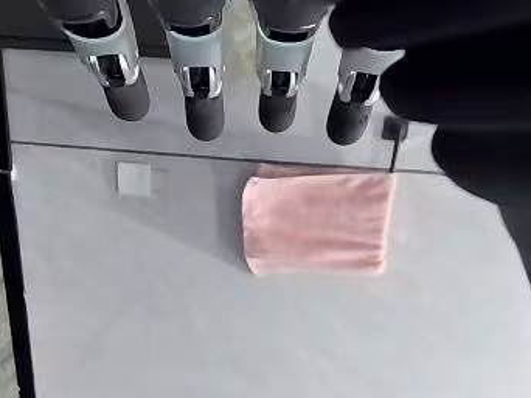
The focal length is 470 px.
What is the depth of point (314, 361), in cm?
128.4
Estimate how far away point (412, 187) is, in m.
1.120
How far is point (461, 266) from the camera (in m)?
1.161
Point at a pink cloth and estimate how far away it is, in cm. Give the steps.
Position in the image: (317, 224)
Edge pixels: (241, 219), (390, 219)
Apparent span = 390 - 241 = 149 px
Physical span ≈ 37.5 cm
Depth = focal length · physical span / apparent span = 470 · 37.5 / 149 = 118.3 cm
